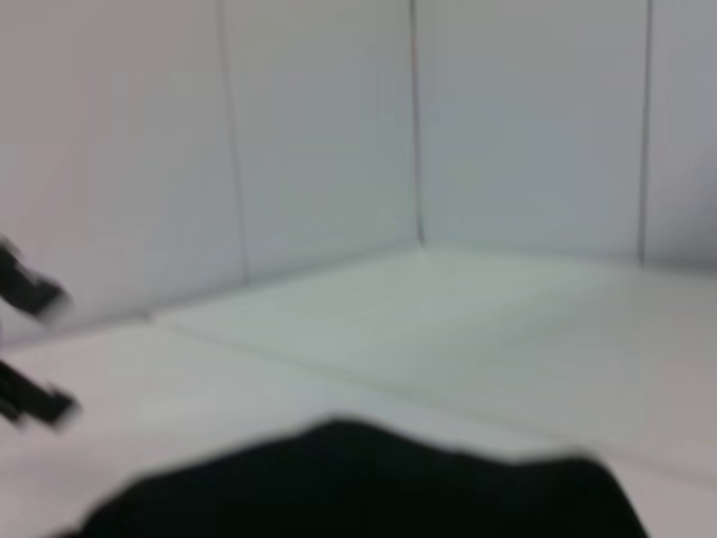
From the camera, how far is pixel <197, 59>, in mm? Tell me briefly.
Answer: The camera is 920 mm from pixel <197, 59>.
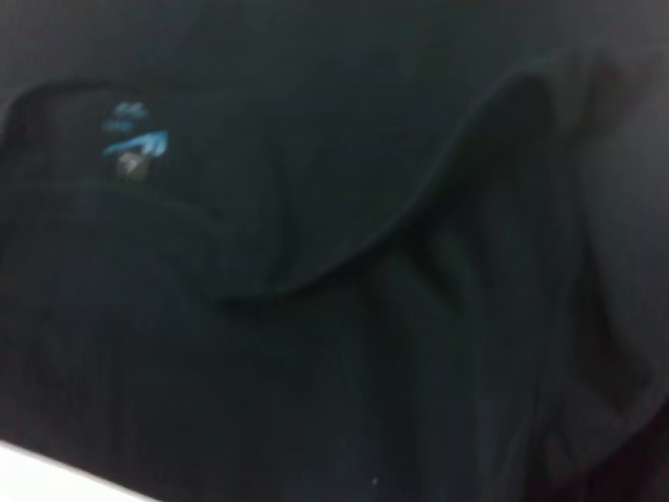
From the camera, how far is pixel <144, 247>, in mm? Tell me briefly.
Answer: The camera is 317 mm from pixel <144, 247>.
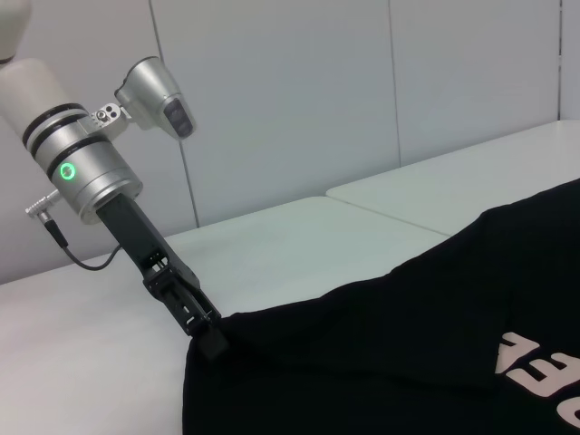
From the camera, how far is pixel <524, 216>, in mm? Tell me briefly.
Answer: The camera is 675 mm from pixel <524, 216>.
